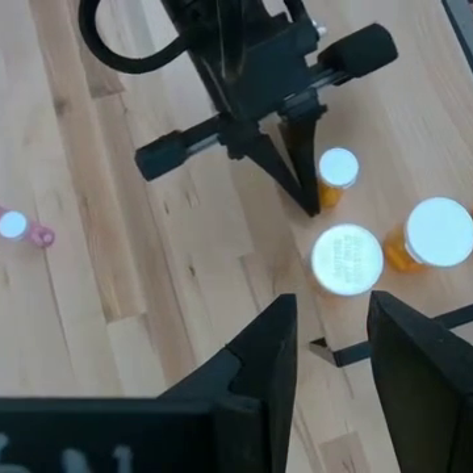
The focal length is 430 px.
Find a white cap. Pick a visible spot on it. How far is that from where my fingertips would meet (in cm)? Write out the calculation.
Where the fingertips would meet: pixel (333, 310), depth ≈ 10.9 cm
White cap: pixel (347, 256), depth ≈ 26.7 cm
Forward = object depth - fingertip depth = 26.7 - 10.9 = 15.8 cm
Right of the fingertips ≈ 2.4 cm
Down from the fingertips ≈ -0.7 cm
Straight-line distance = √(forward² + right² + down²) = √(15.8² + 2.4² + (-0.7)²) = 16.0 cm
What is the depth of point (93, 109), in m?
0.501
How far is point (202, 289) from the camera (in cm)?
46.7
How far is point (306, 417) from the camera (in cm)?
44.6
